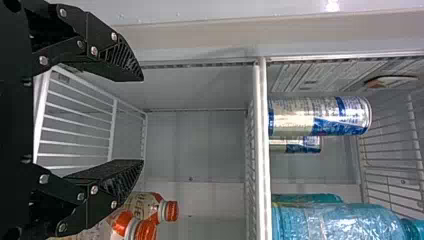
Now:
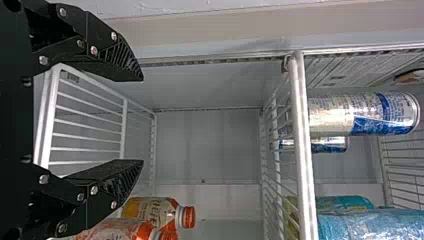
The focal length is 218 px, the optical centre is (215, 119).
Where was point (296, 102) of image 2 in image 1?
[257, 104]
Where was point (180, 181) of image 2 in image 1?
[168, 178]
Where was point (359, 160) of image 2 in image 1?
[339, 161]
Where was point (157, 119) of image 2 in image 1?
[148, 119]
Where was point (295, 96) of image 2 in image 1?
[256, 98]
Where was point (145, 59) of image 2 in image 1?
hidden
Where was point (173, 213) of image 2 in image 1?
[156, 206]
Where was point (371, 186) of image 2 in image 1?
[349, 186]
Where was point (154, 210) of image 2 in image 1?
[138, 203]
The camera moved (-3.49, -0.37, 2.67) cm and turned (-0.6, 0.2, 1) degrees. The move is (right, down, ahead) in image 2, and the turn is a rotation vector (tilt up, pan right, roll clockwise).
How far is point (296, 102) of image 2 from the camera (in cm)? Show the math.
In image 1: (257, 104)
Lens distortion: small
Corrected for the turn = (257, 104) rotated by (0.6, -0.2, -1) degrees = (256, 101)
Parallax in x = 256 − 296 = -40 px
Pixels from centre = 256 − 215 = 41 px
Depth = (focal length × move right − pixels from centre × move ahead) ÷ parallax = (218 × (-3.49) − 41 × 2.67) ÷ (-40) = (-760.82 − 109.47) ÷ (-40) = -870.29 ÷ (-40) = 21.8 cm
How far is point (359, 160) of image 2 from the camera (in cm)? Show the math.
In image 1: (339, 161)
Lens distortion: small
Corrected for the turn = (339, 161) rotated by (0.6, -0.2, -1) degrees = (338, 156)
Parallax in x = 338 − 359 = -21 px
Pixels from centre = 338 − 215 = 123 px
Depth = (focal length × move right − pixels from centre × move ahead) ÷ parallax = (218 × (-3.49) − 123 × 2.67) ÷ (-21) = (-760.82 − 328.41) ÷ (-21) = -1089.23 ÷ (-21) = 51.9 cm
